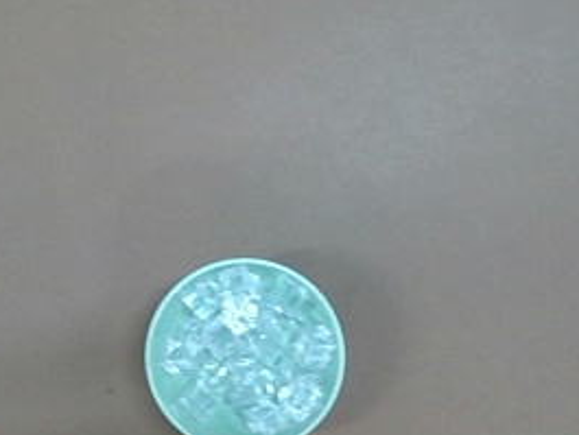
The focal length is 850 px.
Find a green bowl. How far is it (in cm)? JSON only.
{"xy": [223, 433], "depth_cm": 59.2}
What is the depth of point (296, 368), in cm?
59.2
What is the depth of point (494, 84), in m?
0.609
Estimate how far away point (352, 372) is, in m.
0.627
